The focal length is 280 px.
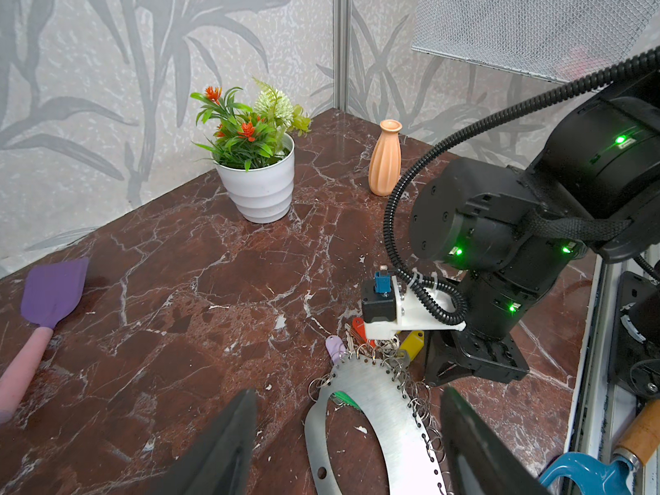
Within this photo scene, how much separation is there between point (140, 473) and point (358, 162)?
58.2cm

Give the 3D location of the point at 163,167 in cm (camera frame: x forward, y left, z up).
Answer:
(57.4, 32.7, 14.9)

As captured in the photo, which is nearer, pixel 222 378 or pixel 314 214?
pixel 222 378

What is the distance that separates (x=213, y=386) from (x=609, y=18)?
76.8 centimetres

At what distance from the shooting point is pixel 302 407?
0.315 metres

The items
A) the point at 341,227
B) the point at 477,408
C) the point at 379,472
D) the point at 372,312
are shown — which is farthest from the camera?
the point at 341,227

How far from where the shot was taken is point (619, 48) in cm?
41.6

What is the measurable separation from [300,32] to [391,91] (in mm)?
265

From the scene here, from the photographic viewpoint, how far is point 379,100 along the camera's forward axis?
2.582ft

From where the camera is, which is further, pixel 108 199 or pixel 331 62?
pixel 331 62

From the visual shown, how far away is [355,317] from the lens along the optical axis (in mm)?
377

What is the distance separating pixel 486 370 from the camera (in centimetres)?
22.7

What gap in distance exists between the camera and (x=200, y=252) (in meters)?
0.467

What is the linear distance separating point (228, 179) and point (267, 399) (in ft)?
0.958

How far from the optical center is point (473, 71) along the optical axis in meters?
0.599

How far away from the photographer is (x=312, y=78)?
29.84 inches

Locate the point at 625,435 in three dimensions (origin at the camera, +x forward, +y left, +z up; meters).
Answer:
(0.273, -0.312, -0.185)

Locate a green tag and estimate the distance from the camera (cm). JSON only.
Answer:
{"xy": [344, 398], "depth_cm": 31.5}
